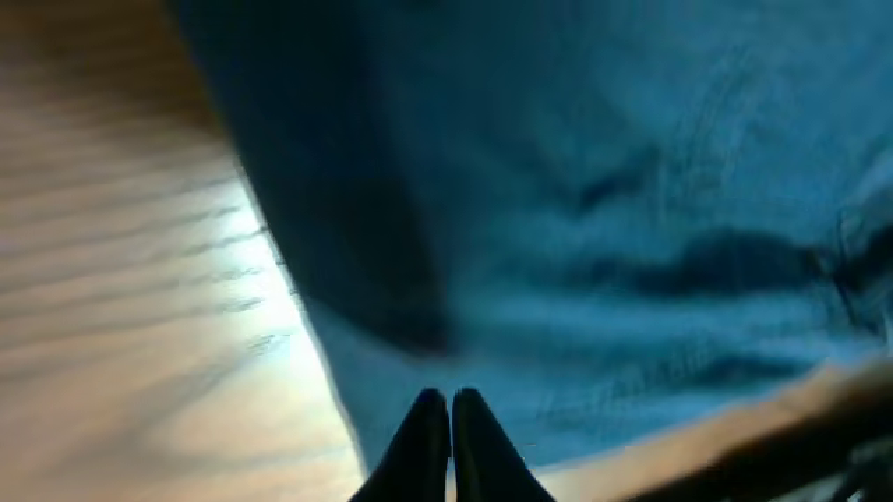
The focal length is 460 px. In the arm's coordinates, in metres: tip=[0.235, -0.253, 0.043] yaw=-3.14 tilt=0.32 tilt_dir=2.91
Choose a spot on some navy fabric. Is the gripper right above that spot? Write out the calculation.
Navy fabric: at (568, 179)
Going straight down, the gripper lands at: (395, 278)
Error right in the picture ≈ 0.054 m
Error up in the picture ≈ 0.028 m
Picture right, in the arm's axes = (cos(yaw), sin(yaw)) = (cos(-3.14), sin(-3.14)) = (-1.000, -0.002)
Picture up, in the arm's axes = (-sin(yaw), cos(yaw)) = (0.002, -1.000)
Move = error right * picture right + error up * picture up = 0.054 * (-1.000, -0.002) + 0.028 * (0.002, -1.000) = (-0.054, -0.028) m
Target = tip + move = (0.235, -0.253) + (-0.054, -0.028) = (0.181, -0.281) m
Length of the move = sqrt((-0.054)^2 + (-0.028)^2) = 0.061 m
Lined up (within 0.02 m)? 0.061 >= 0.02, so no
